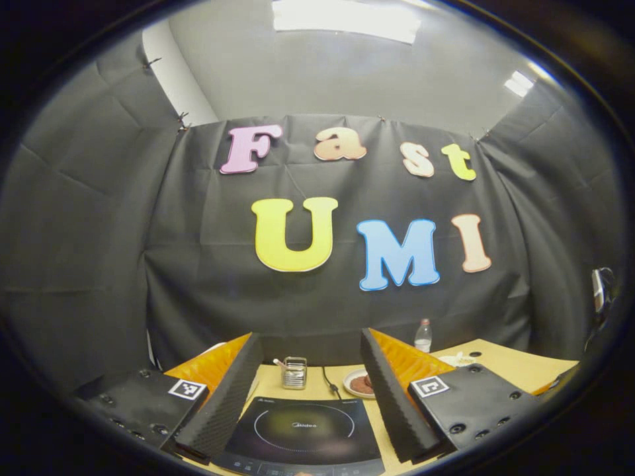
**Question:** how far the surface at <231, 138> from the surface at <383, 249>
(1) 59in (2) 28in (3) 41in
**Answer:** 3

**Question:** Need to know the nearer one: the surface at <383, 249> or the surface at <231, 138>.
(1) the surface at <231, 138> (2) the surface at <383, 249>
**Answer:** 2

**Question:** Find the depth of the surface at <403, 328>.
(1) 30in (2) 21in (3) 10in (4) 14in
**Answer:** 1

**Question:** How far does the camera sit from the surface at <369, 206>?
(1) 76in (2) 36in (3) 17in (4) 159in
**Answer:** 2

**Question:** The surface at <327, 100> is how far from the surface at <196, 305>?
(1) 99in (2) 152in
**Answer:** 1

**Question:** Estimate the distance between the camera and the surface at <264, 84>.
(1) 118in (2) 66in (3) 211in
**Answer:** 2

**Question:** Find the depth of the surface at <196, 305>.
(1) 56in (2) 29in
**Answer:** 2

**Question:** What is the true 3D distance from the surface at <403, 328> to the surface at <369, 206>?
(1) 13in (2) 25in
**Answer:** 2

